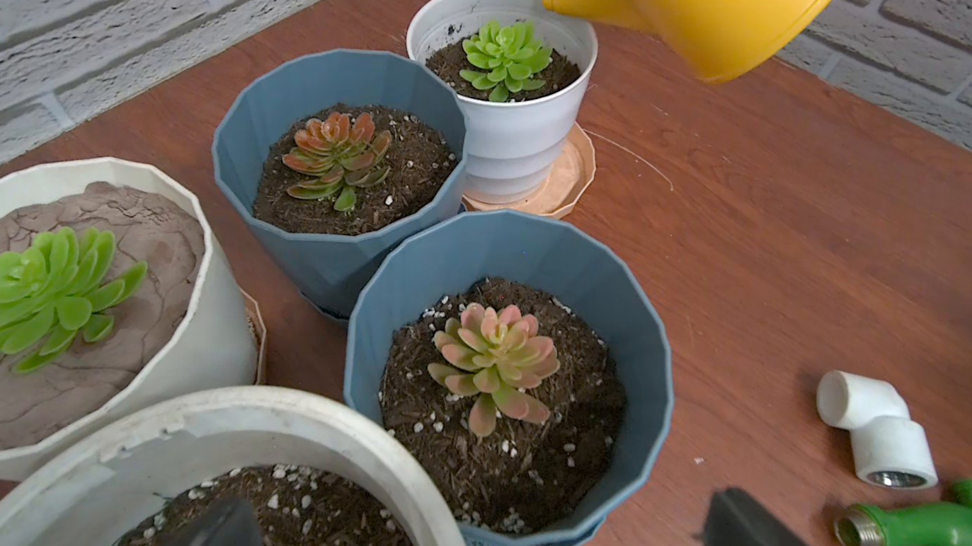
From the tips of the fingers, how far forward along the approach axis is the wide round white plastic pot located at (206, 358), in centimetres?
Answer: Roughly 10.8 centimetres.
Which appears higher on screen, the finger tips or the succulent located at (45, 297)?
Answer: In the picture, the succulent located at (45, 297) appears higher than the finger tips.
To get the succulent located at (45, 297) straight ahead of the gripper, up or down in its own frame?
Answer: It's down in the gripper's frame.
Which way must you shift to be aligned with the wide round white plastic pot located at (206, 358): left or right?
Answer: Left, judging by the image.
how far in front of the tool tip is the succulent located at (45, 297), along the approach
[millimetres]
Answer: Approximately 106 millimetres.
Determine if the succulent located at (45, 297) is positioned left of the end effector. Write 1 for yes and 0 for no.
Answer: 1
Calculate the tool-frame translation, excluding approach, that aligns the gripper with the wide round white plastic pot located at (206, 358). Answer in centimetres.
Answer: Go 12.7 centimetres left and 5.6 centimetres down.
